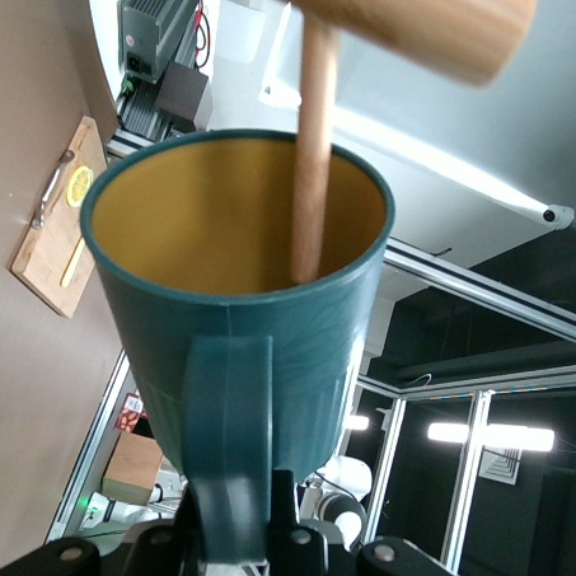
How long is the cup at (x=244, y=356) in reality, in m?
Maybe 0.104 meters.

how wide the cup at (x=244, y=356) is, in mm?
Just about 64 millimeters.

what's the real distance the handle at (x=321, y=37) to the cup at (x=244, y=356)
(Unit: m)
About 0.079 meters.

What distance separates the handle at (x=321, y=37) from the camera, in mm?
It's about 118 millimeters away.

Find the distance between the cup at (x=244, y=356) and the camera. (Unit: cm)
It's 9.8 centimeters away.

